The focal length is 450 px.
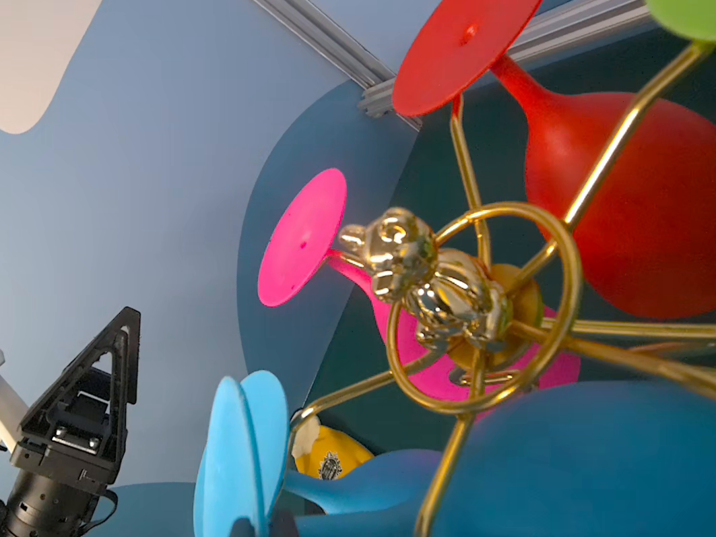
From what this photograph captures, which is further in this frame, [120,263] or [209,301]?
[209,301]

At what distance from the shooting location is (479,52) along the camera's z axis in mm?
191

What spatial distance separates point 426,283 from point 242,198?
593 mm

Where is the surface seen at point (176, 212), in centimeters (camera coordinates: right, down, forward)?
(-27.1, -7.9, 63.3)

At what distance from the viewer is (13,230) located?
1.685ft

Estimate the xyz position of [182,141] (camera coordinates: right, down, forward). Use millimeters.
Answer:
(-260, -175, 628)

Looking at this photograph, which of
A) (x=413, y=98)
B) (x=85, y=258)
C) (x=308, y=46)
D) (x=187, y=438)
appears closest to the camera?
(x=413, y=98)

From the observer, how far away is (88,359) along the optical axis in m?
0.270

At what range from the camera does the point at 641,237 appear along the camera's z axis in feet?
0.786

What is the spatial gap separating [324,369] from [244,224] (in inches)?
9.75

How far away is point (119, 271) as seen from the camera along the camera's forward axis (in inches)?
23.42

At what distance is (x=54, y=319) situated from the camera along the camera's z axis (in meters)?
0.552

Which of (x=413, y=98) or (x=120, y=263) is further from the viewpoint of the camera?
(x=120, y=263)

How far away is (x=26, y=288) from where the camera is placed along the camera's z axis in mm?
528

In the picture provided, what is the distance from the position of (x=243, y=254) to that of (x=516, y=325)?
60.0cm

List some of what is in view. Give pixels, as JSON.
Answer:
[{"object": "blue wine glass", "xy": [242, 453]}]

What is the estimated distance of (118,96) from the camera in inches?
22.56

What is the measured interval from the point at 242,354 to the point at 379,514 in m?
0.620
